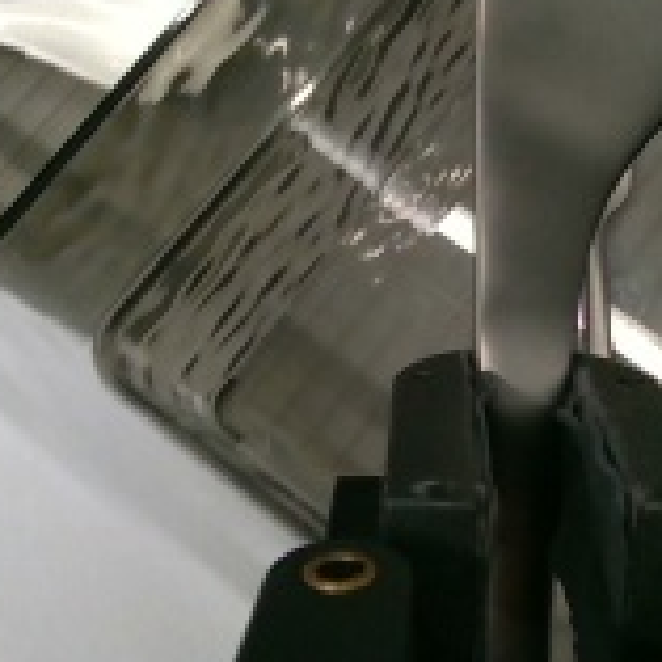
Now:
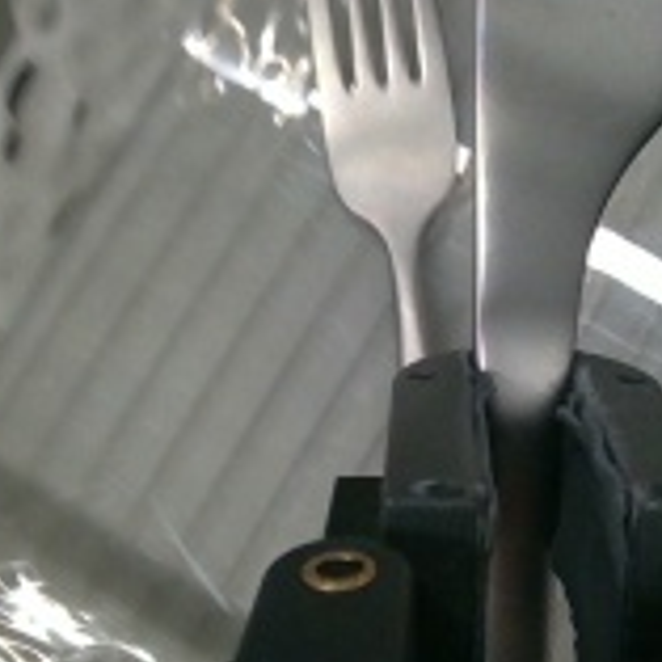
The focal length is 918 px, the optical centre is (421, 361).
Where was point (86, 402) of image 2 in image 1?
[378, 308]
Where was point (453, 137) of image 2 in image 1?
hidden
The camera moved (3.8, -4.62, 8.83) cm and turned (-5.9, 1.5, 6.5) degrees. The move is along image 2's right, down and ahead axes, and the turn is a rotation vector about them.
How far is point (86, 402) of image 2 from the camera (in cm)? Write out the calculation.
In image 1: (378, 308)
Lens distortion: small
Without the rotation = (378, 308) rotated by (5.9, -1.5, -6.5) degrees = (342, 219)
Parallax in x = 342 − 86 = 256 px
Pixels from centre = 342 − 421 = -79 px
Depth = (focal length × move right − pixels from centre × move ahead) ÷ parallax = (918 × 3.8 − (-79) × 8.83) ÷ 256 = (3488.4 − (-697.57)) ÷ 256 = 4185.97 ÷ 256 = 16.4 cm
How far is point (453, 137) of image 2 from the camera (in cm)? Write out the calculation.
In image 1: hidden, so can't triangulate
Estimated depth ≈ 16.4 cm
